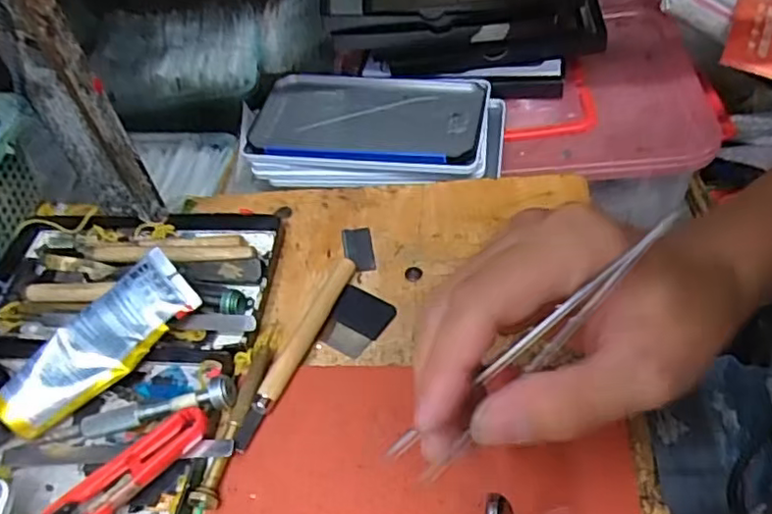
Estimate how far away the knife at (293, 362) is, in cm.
34.8
